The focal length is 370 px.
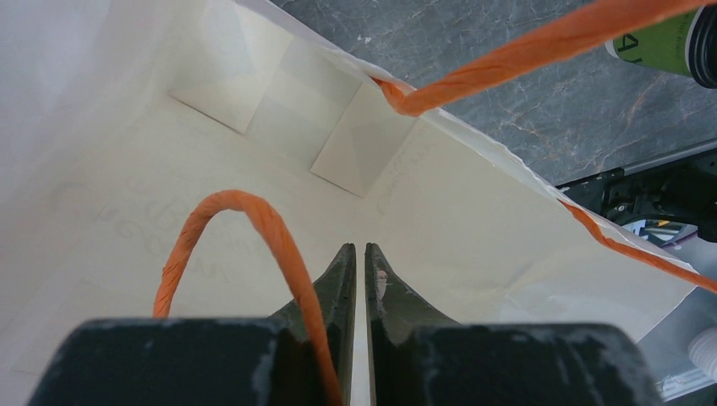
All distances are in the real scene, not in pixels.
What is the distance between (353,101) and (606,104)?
290mm

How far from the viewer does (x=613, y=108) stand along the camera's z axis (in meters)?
0.412

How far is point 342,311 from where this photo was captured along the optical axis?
0.083m

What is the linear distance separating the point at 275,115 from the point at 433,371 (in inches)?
13.11

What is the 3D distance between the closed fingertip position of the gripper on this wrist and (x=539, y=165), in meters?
0.349

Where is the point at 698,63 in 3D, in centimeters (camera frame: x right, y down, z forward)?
(26.1, -11.0, 28.4)

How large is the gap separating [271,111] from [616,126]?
391mm

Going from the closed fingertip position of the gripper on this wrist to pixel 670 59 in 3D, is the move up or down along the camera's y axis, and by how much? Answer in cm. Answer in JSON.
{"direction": "up", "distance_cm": 14.0}

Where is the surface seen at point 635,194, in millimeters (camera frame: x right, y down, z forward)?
(345, -12, 461)

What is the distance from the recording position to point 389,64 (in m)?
0.337

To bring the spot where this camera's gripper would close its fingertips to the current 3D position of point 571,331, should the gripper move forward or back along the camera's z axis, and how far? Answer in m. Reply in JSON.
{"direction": "back", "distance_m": 0.116}

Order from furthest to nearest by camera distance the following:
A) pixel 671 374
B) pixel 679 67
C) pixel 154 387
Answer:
pixel 671 374 > pixel 679 67 > pixel 154 387

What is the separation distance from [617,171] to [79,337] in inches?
21.52

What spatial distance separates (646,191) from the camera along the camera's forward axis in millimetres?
463

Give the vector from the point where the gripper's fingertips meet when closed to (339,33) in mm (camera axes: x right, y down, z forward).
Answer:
(-20, -167, 167)

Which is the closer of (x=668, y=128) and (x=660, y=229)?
(x=668, y=128)

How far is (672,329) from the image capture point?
640 mm

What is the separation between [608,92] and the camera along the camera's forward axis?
1.317ft

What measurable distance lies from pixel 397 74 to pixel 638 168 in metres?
0.348

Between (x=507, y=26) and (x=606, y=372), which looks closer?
(x=606, y=372)

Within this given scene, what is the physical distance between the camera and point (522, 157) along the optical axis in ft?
1.358

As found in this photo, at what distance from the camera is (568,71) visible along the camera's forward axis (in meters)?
0.380

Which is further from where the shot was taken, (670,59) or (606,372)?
(670,59)

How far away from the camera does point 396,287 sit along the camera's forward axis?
96mm

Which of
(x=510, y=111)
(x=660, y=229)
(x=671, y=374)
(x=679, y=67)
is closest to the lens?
(x=679, y=67)

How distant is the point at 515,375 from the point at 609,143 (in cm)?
49.7

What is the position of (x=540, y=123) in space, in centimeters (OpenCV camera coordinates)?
(19.4, -8.9, 39.9)
